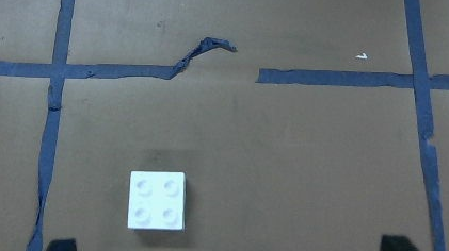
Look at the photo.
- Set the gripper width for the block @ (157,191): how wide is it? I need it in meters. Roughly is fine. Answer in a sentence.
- Measured across, the block @ (157,191) comes to 0.03 meters.
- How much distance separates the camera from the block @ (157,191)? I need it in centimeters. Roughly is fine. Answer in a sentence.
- The block @ (157,191) lies at roughly 29 centimeters from the camera.
